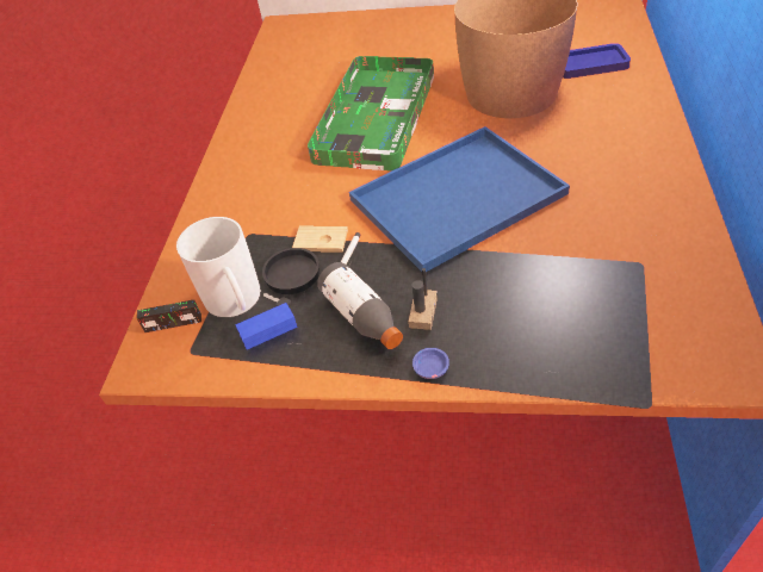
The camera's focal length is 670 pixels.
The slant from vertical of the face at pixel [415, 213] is 90°.
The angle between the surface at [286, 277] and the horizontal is 0°.
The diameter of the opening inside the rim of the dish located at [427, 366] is 45 millimeters.
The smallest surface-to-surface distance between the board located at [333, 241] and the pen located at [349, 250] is 8 millimeters.
